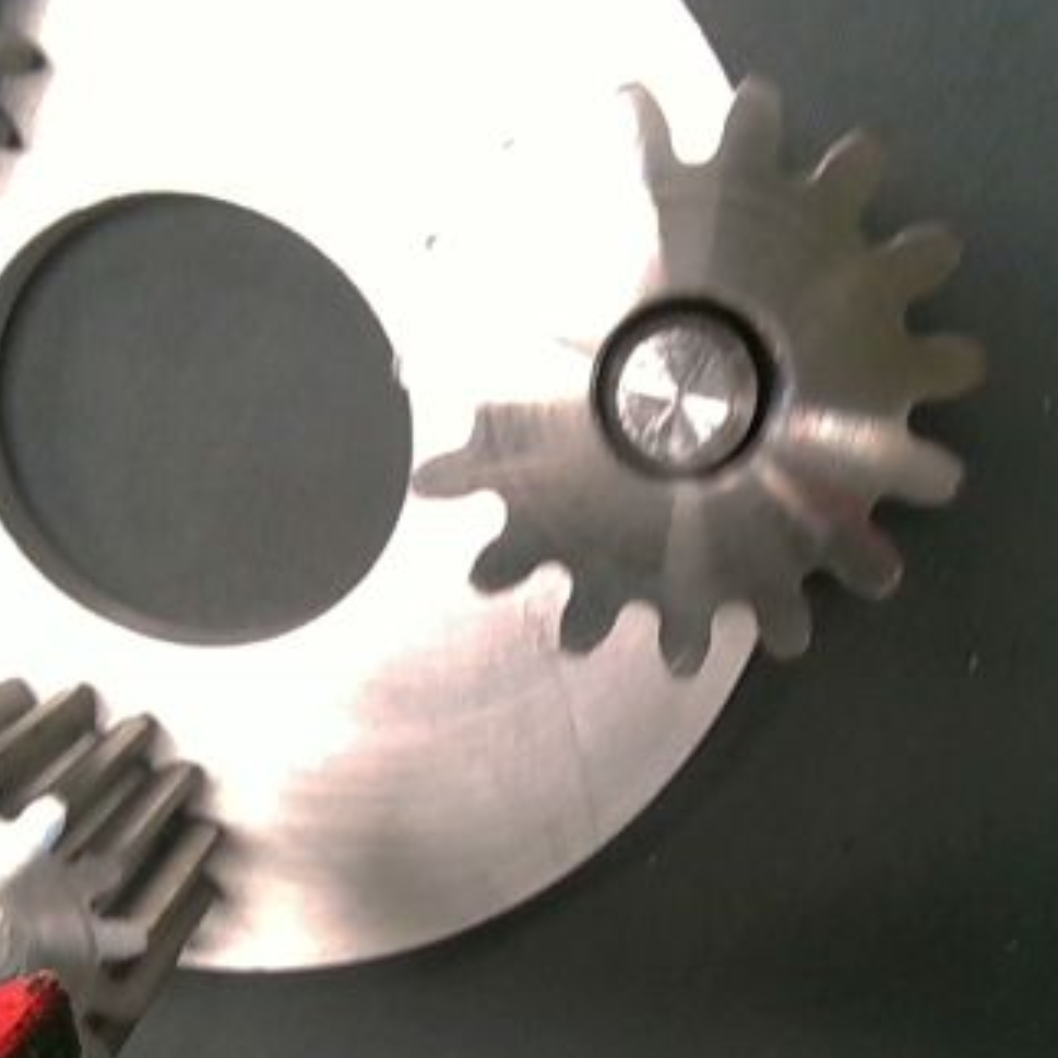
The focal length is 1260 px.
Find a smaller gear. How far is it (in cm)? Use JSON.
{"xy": [702, 440], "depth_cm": 11.3}
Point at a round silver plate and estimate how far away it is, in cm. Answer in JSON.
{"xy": [411, 755], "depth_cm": 15.2}
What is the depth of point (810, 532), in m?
0.110
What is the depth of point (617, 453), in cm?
10.9
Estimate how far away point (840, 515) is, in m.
0.110
